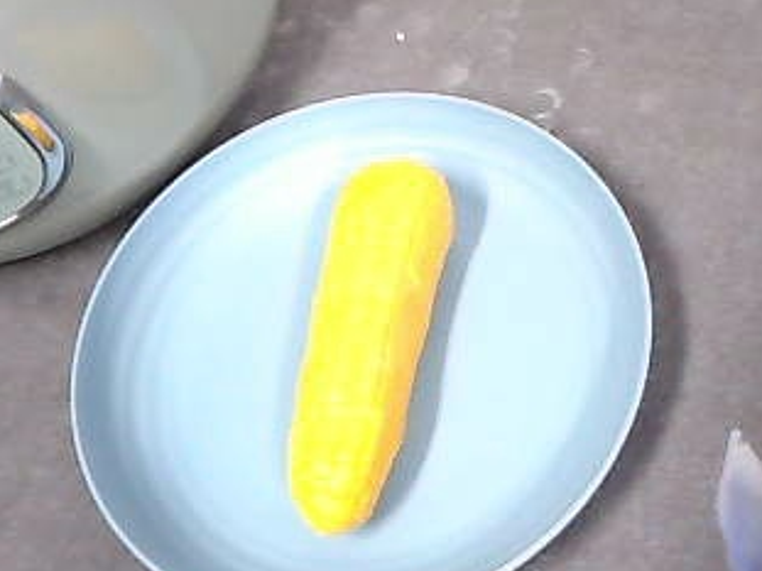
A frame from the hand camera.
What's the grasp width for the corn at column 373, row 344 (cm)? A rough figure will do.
4 cm

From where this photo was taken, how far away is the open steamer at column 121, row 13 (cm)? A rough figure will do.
37 cm

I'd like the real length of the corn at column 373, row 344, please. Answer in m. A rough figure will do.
0.13 m

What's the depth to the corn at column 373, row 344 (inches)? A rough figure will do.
14 in

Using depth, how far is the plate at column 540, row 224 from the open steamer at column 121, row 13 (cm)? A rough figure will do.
16 cm

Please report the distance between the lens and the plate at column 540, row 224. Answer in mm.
388 mm

